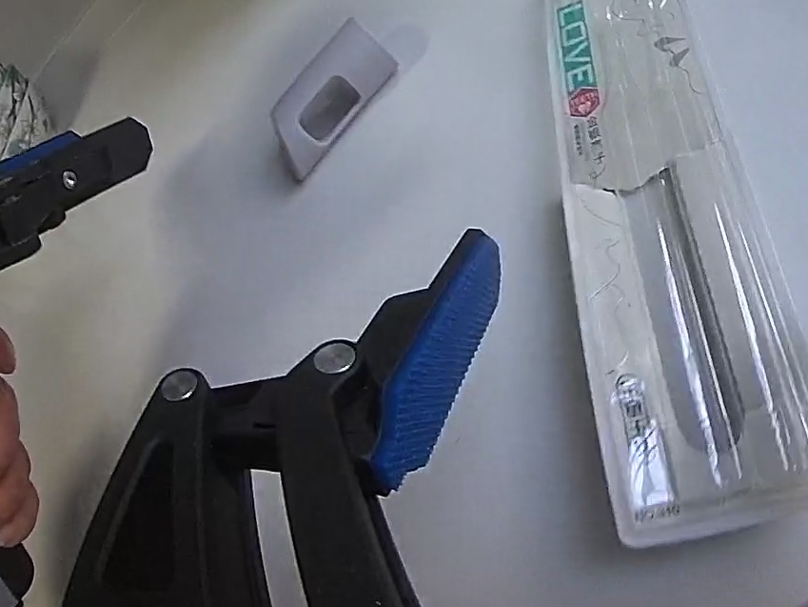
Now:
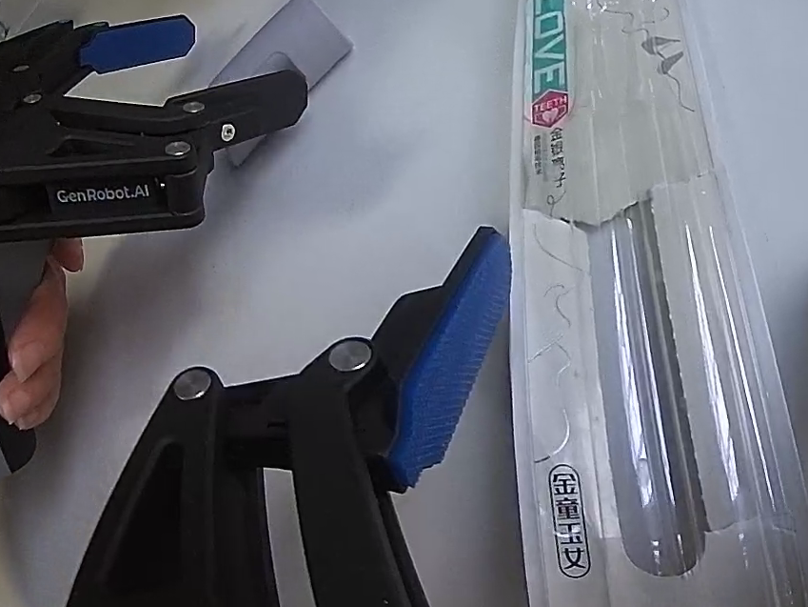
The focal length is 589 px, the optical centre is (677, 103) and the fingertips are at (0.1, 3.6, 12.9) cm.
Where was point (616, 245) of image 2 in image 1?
[650, 204]
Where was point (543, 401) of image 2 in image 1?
[606, 326]
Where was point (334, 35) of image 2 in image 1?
[383, 56]
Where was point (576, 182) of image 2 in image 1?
[613, 158]
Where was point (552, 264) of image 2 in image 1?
[600, 224]
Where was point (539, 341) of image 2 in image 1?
[597, 282]
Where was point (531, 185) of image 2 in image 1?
[575, 164]
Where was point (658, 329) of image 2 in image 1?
[692, 262]
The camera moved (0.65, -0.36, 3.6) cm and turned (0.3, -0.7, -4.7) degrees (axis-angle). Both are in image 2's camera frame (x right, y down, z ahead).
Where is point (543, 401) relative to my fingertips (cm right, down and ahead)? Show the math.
Match in image 1: (606, 326)
Lens distortion: too large to triangulate
Depth by eye: about 11.3 cm
Right of the camera: about -2.9 cm
Down from the camera: about 6.4 cm
Offset = (right, down, depth) - fingertips = (-2.9, 6.4, 11.3) - (0.1, 3.6, 12.9) = (-3.0, 2.8, -1.6) cm
Would the fingertips close on that exact spot? no
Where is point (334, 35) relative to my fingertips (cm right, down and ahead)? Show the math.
Match in image 1: (383, 56)
Lens distortion: too large to triangulate
Depth by eye: about 17.8 cm
Right of the camera: about -11.9 cm
Down from the camera: about -2.3 cm
Offset = (right, down, depth) - fingertips = (-11.9, -2.3, 17.8) - (0.1, 3.6, 12.9) = (-12.0, -5.9, 4.9) cm
Would the fingertips close on that exact spot? no
